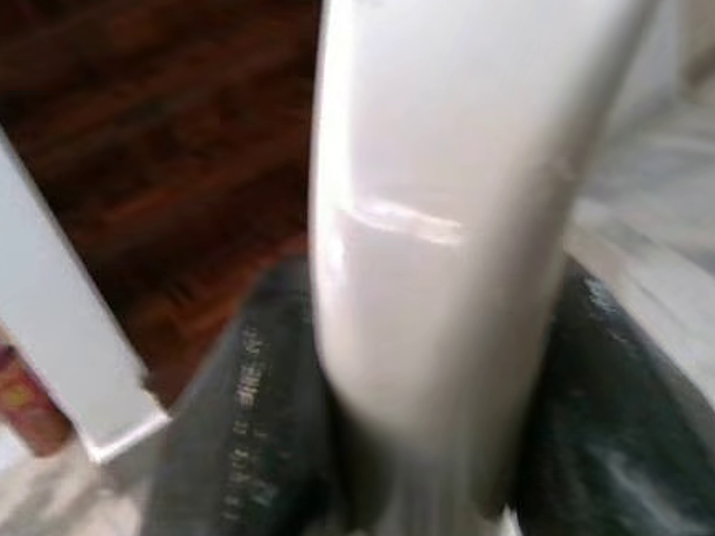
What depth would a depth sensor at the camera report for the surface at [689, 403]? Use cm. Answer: About 5.9 cm.
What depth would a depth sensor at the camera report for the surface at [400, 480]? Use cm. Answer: About 6.3 cm.
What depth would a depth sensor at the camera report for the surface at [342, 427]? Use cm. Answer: About 6.3 cm.
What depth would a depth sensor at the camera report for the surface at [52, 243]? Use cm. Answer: About 94.3 cm.
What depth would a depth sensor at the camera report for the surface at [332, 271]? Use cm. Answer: About 5.9 cm.
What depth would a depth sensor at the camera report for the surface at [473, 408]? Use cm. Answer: About 5.9 cm.
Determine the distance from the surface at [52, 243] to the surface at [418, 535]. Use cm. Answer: That's roughly 98.5 cm.
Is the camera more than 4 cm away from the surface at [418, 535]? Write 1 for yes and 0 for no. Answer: 1
